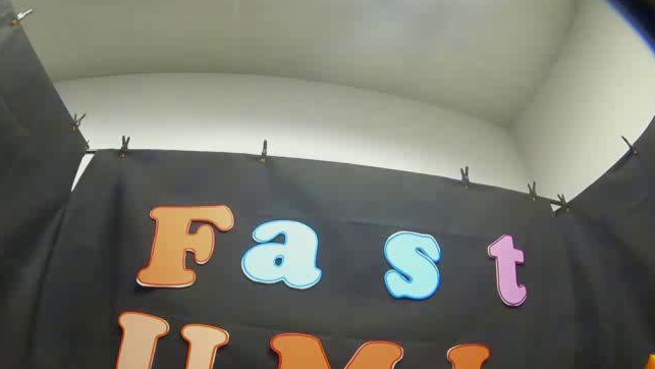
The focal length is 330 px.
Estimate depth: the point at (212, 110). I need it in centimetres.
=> 215.4cm.
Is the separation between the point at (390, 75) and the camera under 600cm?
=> yes
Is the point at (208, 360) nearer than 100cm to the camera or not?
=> yes
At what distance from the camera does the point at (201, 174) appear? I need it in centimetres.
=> Close to 101.3cm.
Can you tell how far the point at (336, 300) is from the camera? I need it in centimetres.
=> Estimated at 79.0cm.
